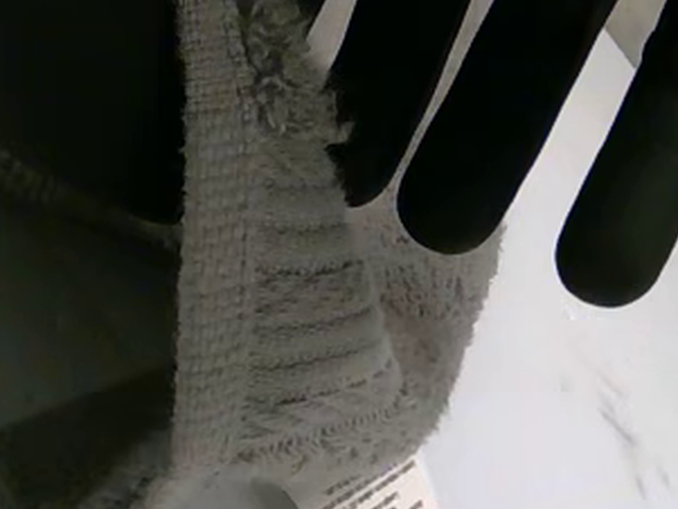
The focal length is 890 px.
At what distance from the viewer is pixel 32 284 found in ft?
0.528

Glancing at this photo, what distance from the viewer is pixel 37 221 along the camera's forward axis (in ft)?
0.556

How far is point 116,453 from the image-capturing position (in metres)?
0.151

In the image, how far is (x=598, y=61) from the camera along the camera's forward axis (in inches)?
21.76

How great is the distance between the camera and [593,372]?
11.74 inches

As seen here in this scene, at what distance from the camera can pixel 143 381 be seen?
0.167m

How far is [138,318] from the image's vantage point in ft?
0.570

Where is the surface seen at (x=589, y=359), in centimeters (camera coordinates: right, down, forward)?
(8.5, 3.6, 30.1)

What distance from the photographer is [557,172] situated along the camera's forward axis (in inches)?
14.96

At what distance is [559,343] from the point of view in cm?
29.2
